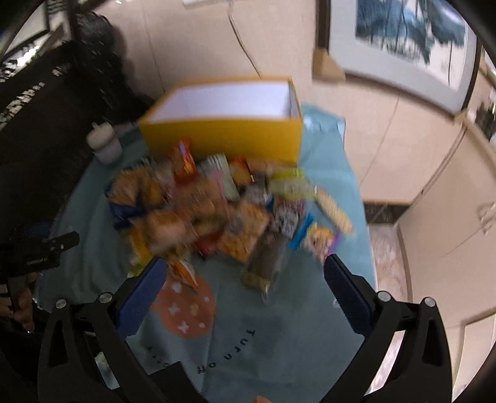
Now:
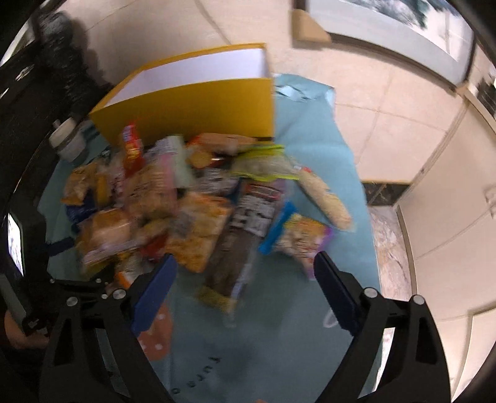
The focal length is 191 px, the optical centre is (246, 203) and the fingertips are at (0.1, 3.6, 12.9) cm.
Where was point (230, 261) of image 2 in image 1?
[267, 255]
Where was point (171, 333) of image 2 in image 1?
[215, 312]
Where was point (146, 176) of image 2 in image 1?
[201, 187]
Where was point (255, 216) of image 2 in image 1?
[287, 223]
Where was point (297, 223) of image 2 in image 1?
[315, 229]
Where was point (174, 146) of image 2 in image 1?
[220, 164]
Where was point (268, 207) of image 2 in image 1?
[295, 216]
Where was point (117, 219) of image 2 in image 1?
[174, 219]
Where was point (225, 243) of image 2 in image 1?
[264, 241]
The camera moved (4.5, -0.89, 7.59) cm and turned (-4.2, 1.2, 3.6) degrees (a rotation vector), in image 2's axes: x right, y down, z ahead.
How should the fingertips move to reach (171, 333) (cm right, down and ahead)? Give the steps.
In image 1: (215, 312)
Lens distortion: too large to triangulate
Estimated depth ≈ 16.8 cm
Right of the camera ≈ -8.4 cm
Down from the camera ≈ 14.8 cm
From the fingertips = (right, down, depth) - fingertips = (-8.4, 14.8, 16.8) - (0.1, 3.6, 12.9) = (-8.5, 11.2, 3.9) cm
Would closing now pinch that exact spot? no
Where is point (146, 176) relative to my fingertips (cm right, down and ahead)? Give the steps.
In image 1: (201, 187)
Lens distortion: too large to triangulate
Estimated depth ≈ 20.2 cm
Right of the camera ≈ -11.8 cm
Down from the camera ≈ -3.1 cm
From the fingertips = (right, down, depth) - fingertips = (-11.8, -3.1, 20.2) - (0.1, 3.6, 12.9) = (-11.9, -6.7, 7.3) cm
Would closing now pinch that exact spot? no
